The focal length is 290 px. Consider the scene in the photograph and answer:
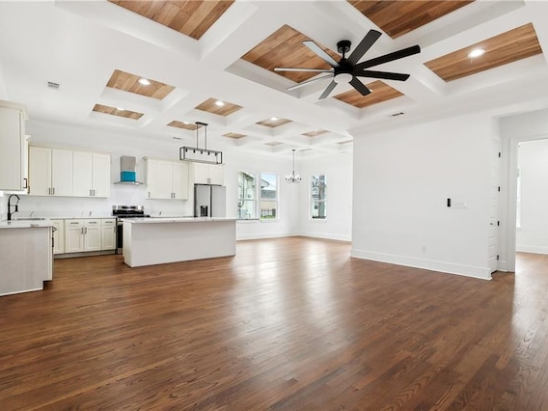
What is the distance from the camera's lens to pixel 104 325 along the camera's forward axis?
279 cm

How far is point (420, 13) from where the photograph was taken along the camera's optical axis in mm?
3012

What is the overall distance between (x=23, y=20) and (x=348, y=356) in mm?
4380

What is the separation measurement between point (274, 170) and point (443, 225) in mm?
6591

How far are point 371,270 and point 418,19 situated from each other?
12.8ft

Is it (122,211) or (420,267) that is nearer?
(420,267)

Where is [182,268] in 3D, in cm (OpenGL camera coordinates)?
(-170, -117, -533)

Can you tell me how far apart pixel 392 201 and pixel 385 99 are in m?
2.06

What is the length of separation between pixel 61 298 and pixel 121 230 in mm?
3561

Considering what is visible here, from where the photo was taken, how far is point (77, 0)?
2670 mm

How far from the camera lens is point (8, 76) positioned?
403 cm

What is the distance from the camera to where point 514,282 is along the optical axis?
4.70m

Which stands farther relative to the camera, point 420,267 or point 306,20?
point 420,267

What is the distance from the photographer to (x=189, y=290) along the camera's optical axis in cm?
397

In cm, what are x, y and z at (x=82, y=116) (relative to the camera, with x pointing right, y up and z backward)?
(-400, 187, -593)

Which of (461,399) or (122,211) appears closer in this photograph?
(461,399)

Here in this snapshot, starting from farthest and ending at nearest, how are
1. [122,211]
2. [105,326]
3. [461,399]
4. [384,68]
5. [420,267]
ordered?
[122,211] > [420,267] > [384,68] > [105,326] > [461,399]

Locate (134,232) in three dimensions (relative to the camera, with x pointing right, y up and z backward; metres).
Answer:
(-2.63, -0.52, -5.37)

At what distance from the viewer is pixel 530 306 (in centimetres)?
356

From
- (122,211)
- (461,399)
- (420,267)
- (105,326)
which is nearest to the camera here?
(461,399)

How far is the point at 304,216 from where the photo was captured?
11.4 meters

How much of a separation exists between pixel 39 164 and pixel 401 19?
7.11 m

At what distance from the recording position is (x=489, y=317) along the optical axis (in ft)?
10.4
